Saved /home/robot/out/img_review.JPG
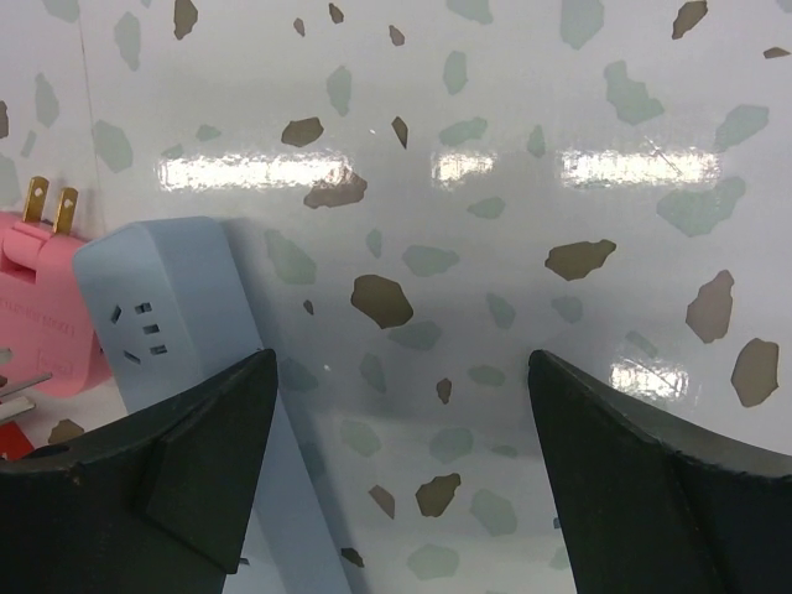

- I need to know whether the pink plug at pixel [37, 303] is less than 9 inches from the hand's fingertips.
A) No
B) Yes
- B) Yes
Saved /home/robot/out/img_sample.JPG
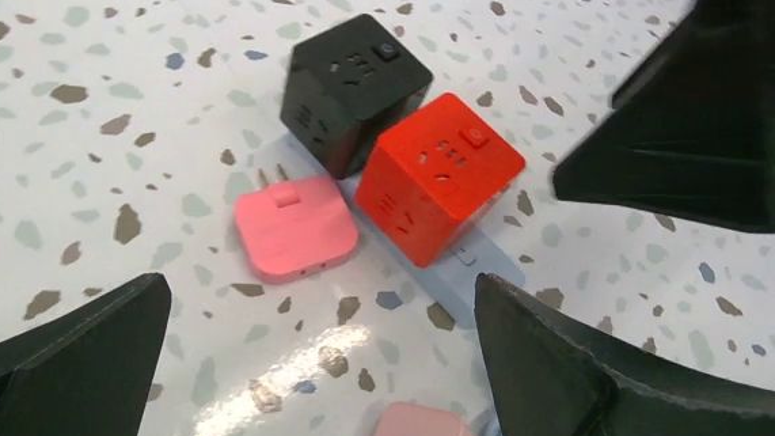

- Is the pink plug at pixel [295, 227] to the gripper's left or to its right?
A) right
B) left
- B) left
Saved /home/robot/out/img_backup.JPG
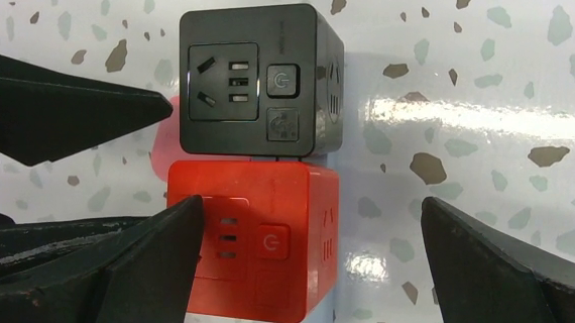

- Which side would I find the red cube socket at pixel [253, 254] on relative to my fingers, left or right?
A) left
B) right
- A) left
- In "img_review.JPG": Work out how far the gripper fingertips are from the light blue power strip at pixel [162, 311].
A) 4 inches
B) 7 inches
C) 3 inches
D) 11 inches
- C) 3 inches
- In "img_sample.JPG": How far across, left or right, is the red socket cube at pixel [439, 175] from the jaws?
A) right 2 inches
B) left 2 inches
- A) right 2 inches
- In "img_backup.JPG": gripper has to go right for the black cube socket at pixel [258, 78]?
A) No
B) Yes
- A) No
